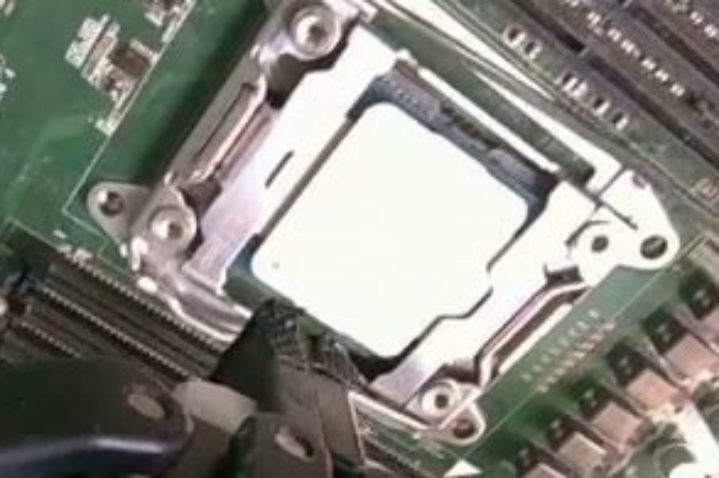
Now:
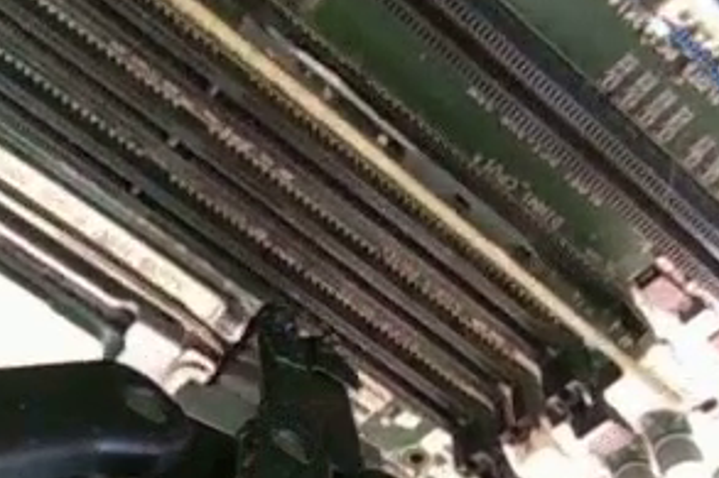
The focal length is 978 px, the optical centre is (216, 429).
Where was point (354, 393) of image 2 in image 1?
out of view
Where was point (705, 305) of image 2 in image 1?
out of view
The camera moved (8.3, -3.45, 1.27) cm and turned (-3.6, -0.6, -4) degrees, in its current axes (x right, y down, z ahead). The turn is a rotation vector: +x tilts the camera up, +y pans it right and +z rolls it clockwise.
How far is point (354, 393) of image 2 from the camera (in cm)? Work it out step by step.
Match in image 1: out of view, so can't triangulate
Estimated depth: about 17.7 cm
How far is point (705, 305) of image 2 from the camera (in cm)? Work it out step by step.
Match in image 1: out of view, so can't triangulate
Estimated depth: about 15.5 cm
